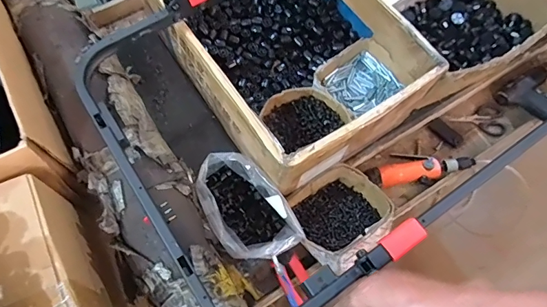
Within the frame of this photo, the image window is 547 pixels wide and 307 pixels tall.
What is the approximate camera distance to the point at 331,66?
791mm

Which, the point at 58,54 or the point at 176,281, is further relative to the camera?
the point at 58,54

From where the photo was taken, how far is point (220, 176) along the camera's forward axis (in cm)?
74.2

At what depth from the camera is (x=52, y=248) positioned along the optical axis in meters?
0.478

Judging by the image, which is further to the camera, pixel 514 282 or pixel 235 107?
pixel 514 282

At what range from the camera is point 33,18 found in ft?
2.149

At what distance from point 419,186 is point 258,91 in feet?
1.181

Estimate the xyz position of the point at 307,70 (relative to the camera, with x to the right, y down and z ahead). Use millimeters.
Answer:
(67, -170, 847)

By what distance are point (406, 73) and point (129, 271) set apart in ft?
1.931

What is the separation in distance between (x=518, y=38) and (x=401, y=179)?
0.387m

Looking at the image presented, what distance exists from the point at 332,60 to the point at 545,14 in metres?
0.449

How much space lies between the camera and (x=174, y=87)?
85.9cm

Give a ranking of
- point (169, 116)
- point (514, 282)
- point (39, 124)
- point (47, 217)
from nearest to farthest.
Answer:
point (47, 217) → point (39, 124) → point (169, 116) → point (514, 282)

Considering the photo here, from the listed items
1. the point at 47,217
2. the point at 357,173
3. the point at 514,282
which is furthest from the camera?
the point at 514,282

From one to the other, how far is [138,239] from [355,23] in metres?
0.585

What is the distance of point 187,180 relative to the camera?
626 mm

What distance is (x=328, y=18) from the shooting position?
2.806 ft

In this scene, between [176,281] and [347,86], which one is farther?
[347,86]

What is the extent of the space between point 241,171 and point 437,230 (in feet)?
3.078

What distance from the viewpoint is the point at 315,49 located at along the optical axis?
849mm

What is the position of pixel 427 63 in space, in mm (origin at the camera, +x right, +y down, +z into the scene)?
(269, -160, 749)

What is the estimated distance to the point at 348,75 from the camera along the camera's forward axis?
84.4cm

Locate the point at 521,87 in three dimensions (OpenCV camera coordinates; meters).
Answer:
(0.517, -0.141, 0.906)
